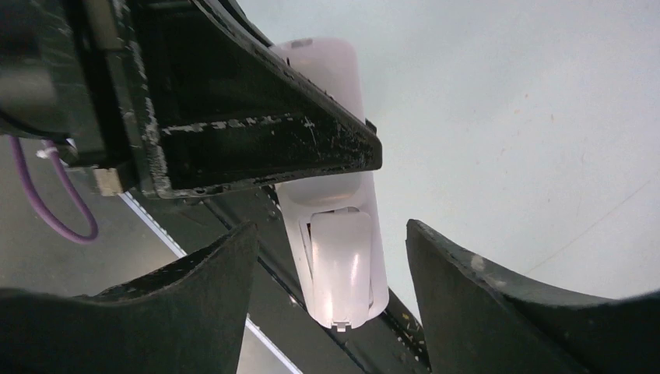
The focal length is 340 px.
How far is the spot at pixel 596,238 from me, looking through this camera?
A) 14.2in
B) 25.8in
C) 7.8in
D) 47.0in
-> A
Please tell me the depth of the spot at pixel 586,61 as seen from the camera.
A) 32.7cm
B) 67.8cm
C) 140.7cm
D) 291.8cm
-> A
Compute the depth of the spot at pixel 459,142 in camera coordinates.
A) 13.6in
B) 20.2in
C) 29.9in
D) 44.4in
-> A
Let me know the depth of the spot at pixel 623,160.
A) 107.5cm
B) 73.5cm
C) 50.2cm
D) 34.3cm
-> D
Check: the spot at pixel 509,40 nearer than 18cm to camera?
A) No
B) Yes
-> A
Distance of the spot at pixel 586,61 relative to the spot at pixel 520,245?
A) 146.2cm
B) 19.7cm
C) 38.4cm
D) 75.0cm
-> B
